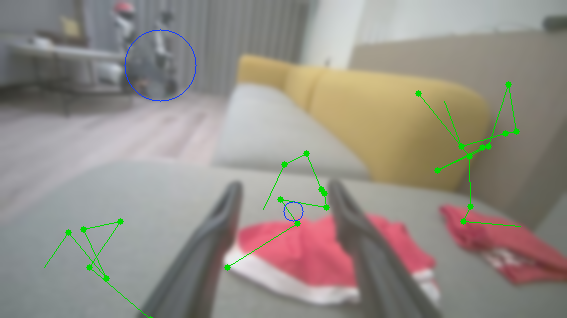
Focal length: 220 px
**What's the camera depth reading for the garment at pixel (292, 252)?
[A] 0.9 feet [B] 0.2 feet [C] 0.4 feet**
[A]

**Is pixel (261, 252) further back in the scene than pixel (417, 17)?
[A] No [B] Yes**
[A]

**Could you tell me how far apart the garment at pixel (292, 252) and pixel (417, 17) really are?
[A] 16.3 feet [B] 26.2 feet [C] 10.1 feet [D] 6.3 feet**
[D]

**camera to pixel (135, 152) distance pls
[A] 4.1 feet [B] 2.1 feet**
[A]

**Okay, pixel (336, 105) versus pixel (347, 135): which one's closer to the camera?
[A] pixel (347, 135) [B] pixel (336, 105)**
[A]

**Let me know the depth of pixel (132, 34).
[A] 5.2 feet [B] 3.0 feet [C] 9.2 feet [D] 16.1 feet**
[C]

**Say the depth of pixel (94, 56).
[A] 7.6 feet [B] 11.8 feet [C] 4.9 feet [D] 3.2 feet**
[C]

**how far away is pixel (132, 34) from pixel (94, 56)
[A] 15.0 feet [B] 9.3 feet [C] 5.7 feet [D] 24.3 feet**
[C]

